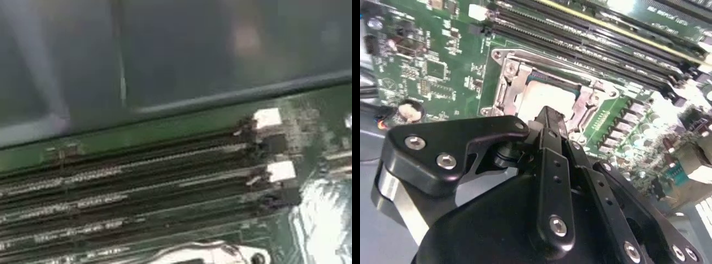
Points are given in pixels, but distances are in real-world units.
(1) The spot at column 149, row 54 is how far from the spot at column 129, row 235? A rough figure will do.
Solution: About 73 mm
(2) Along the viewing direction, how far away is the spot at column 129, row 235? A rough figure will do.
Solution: About 196 mm
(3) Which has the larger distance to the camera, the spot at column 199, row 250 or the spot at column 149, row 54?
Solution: The spot at column 199, row 250
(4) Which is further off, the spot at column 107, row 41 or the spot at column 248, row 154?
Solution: The spot at column 248, row 154
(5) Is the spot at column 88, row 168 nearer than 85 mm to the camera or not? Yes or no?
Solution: No
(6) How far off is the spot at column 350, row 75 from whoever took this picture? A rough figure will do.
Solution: About 218 mm
